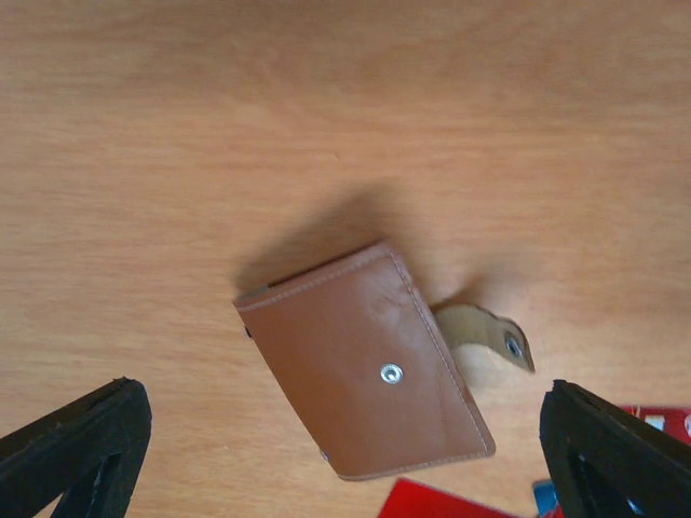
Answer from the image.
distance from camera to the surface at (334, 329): 17.0cm
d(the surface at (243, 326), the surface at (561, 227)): 14.6cm
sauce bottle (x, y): no sauce bottle in view
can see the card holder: yes
